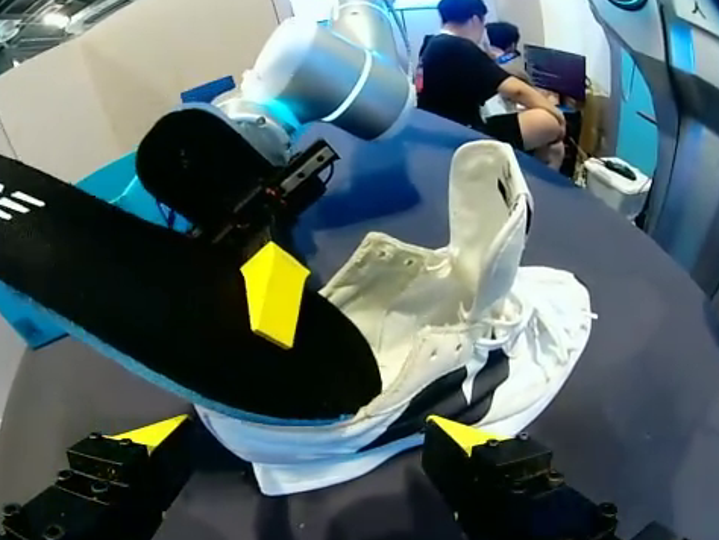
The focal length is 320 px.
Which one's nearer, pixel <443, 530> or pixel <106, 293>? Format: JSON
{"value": "pixel <106, 293>"}

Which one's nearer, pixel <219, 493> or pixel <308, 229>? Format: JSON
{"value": "pixel <219, 493>"}

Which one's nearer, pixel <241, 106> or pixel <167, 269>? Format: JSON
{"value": "pixel <167, 269>"}

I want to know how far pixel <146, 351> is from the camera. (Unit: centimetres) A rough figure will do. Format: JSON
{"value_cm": 7}

